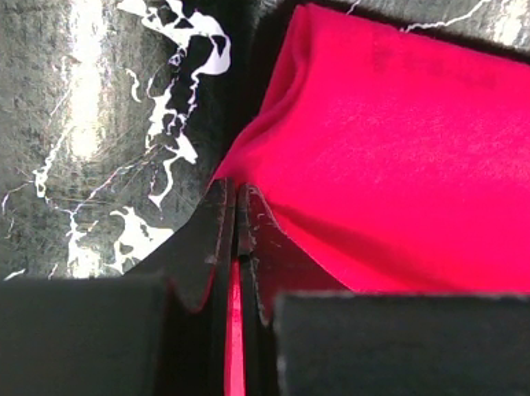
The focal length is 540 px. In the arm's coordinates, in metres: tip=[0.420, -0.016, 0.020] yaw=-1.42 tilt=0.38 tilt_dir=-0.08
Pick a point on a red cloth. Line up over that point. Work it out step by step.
Red cloth: at (424, 163)
Going straight down, the gripper lands at: (235, 179)
Error right in the image ~ 0.053 m
Error up in the image ~ 0.007 m
Image right, in the arm's axes = (cos(yaw), sin(yaw)) = (cos(-1.42), sin(-1.42)) = (0.150, -0.989)
Image up, in the arm's axes = (-sin(yaw), cos(yaw)) = (0.989, 0.150)
Move = error right * image right + error up * image up = 0.053 * (0.150, -0.989) + 0.007 * (0.989, 0.150) = (0.015, -0.051) m
Goal = tip + move = (0.420, -0.016) + (0.015, -0.051) = (0.435, -0.067) m
Length of the move = sqrt(0.015**2 + (-0.051)**2) = 0.053 m
Already lined up (within 0.02 m)? 0.053 >= 0.02, so no
